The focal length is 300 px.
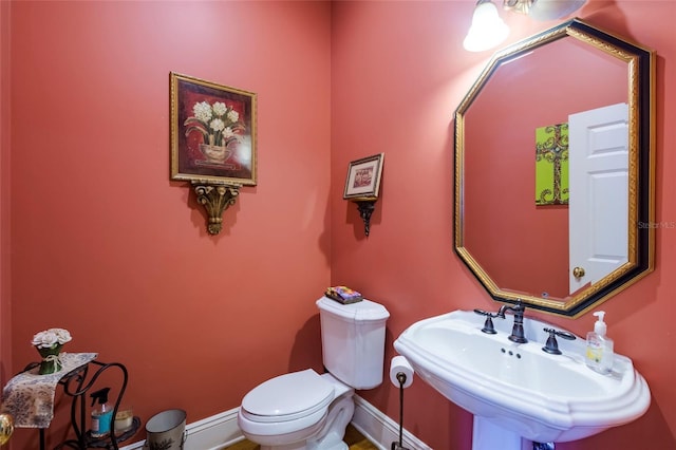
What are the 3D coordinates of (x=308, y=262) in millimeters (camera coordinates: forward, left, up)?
(2014, 195, -252)

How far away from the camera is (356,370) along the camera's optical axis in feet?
5.18

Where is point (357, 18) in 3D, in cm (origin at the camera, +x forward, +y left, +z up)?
(186, -12, 128)

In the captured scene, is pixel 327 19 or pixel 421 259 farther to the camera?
pixel 327 19

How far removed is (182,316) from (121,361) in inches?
12.2

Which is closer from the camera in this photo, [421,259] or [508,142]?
[508,142]

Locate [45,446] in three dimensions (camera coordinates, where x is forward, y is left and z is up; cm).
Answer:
(129, 126, -95)

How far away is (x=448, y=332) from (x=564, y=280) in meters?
0.44

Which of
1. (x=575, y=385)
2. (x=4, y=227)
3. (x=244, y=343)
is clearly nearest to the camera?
(x=575, y=385)

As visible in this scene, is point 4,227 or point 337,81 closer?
point 4,227

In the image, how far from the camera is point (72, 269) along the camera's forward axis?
1340 millimetres

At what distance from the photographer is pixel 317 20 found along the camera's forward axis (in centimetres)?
203

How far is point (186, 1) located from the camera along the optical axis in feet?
5.14

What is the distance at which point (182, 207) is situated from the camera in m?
1.58

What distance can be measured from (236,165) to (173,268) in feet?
2.13

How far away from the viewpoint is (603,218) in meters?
0.94

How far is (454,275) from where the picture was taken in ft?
4.38

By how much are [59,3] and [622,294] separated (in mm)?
2394

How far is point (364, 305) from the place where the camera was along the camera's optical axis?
1657 mm

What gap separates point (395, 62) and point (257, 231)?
1.23 m

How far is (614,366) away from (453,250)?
2.04ft

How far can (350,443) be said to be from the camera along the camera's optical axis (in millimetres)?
1704

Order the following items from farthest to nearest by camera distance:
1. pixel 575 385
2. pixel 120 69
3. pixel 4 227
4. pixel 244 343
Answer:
pixel 244 343 → pixel 120 69 → pixel 4 227 → pixel 575 385
